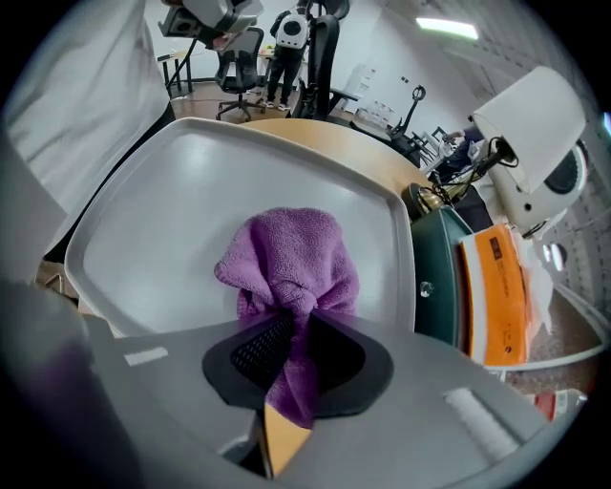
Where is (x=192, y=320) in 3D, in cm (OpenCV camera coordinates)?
(-9.4, 6.7, 9.4)

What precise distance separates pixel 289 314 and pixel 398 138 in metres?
2.10

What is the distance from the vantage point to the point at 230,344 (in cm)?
5.4

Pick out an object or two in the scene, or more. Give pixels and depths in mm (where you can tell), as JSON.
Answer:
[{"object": "purple cloth", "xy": [291, 257], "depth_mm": 104}, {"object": "grey tray", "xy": [181, 180]}]

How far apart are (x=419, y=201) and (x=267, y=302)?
13.02 inches

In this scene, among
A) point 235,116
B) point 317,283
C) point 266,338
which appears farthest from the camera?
point 235,116

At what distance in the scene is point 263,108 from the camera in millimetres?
1442

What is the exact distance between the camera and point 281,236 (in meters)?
0.11

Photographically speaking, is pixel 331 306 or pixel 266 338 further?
pixel 331 306

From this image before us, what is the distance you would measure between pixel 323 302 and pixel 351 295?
0.02m

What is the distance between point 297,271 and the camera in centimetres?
10.3

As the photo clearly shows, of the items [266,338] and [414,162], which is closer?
[266,338]

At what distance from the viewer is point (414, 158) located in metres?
1.30

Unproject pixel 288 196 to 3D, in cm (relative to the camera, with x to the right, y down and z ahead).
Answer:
(-1.9, -5.2, 16.5)

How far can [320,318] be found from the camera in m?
0.09

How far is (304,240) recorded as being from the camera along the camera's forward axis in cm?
10.7

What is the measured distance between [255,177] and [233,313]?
0.488 ft

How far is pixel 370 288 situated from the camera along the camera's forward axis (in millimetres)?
155
